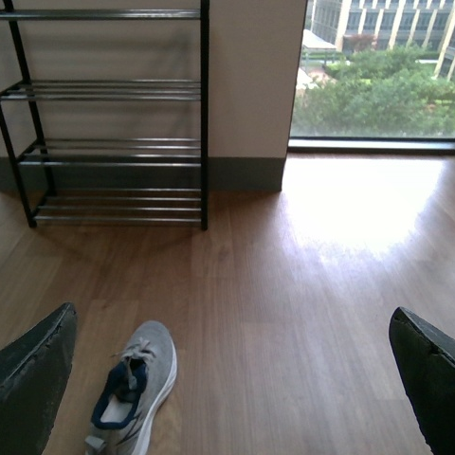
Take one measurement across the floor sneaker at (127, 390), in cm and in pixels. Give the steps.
True size: about 8.8 cm
Edges: (107, 382), (160, 403)
Size in the image = sqrt((160 - 107)^2 + (403 - 382)^2) = 57 px
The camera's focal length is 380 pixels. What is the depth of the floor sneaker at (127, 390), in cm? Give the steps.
Depth = focal length * true size / size in the image = 380 * 8.8 / 57 = 58.7 cm
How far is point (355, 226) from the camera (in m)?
1.078
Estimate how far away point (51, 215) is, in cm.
110.1
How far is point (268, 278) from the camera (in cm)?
87.7
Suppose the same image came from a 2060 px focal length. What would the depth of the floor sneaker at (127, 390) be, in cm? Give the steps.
Depth = focal length * true size / size in the image = 2060 * 8.8 / 57 = 318.0 cm
